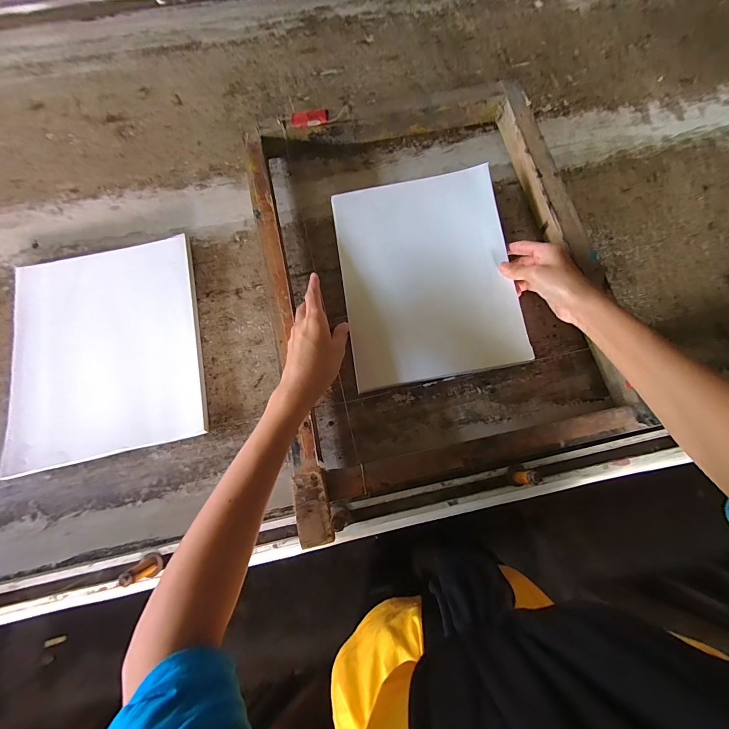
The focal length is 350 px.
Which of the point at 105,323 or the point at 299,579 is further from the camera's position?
the point at 299,579

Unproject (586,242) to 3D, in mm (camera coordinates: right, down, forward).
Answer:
(271, -148, 423)

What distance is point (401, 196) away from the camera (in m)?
0.468

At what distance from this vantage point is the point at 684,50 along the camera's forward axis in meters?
0.575

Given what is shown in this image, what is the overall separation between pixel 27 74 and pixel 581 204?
2.940ft

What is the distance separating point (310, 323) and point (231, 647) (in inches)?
45.92

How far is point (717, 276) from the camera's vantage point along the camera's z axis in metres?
0.471

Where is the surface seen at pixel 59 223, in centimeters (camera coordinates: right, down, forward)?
(-43.0, -19.8, 48.8)

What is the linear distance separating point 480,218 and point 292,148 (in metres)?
0.297

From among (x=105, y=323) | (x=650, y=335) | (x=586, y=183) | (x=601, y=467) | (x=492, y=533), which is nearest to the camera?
(x=650, y=335)

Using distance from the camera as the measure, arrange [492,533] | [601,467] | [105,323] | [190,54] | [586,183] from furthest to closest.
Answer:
[492,533], [190,54], [586,183], [105,323], [601,467]

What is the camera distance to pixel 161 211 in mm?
496

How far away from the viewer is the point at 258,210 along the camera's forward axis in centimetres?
43.9

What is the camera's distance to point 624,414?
0.370 m

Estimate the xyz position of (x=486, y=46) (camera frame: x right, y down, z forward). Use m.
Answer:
(0.207, -0.539, 0.588)

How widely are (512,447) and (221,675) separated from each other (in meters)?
0.304

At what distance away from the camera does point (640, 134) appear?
533 millimetres

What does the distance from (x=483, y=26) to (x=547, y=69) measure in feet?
0.461

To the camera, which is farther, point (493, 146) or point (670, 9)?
point (670, 9)

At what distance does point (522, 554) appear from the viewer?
100.0cm

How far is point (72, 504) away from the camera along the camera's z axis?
391 millimetres

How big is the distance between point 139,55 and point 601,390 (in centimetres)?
87.4

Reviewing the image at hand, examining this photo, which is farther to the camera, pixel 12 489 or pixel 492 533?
pixel 492 533
